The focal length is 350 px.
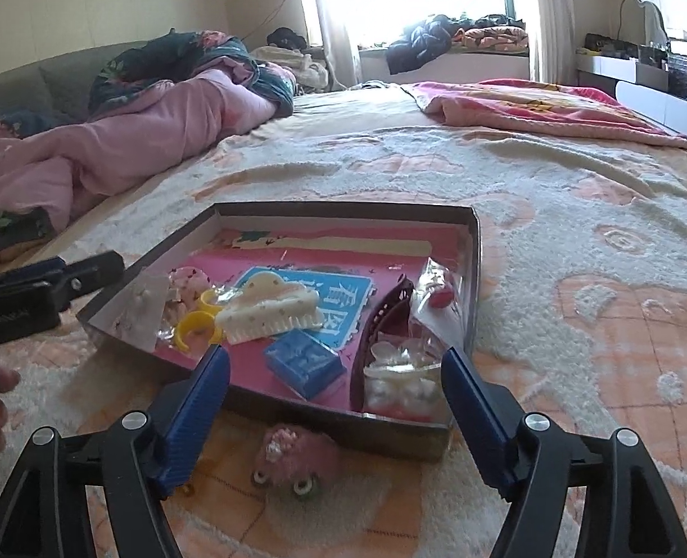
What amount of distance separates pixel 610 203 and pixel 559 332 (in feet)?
0.853

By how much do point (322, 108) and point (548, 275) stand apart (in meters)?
1.105

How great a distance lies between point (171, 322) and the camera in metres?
0.241

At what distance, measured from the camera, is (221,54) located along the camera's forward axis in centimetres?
98.5

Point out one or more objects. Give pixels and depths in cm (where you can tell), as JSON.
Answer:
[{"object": "box", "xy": [281, 208], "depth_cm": 36.9}, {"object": "pink fuzzy hair tie", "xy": [291, 453]}, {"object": "blue card", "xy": [345, 308], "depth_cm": 26.0}]

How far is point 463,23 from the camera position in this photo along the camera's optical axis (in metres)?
2.101

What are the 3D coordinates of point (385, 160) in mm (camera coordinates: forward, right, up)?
(531, 68, 190)

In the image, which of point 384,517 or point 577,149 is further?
point 577,149

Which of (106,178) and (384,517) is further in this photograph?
(106,178)

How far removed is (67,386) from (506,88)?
155.2 centimetres

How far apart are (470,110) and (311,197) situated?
43.5cm

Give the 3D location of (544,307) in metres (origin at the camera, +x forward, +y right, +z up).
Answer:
(0.229, 0.152, -0.023)

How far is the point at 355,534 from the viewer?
12.3 centimetres

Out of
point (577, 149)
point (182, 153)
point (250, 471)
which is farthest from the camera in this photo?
point (182, 153)

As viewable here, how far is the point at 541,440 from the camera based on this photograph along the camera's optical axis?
0.213 ft

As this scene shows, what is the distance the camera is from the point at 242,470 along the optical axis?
15.8 cm

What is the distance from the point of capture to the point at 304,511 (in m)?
0.136

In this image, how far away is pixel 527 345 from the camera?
0.671 ft
